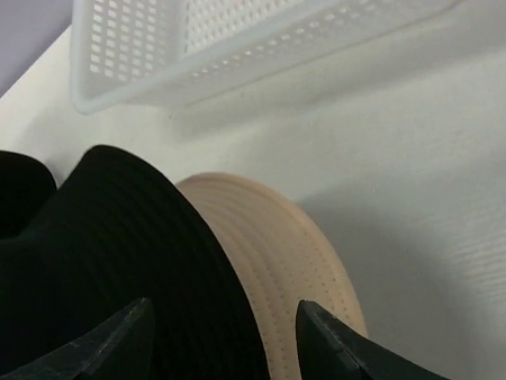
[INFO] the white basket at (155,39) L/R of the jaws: Left
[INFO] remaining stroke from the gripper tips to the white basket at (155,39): 38.0 centimeters
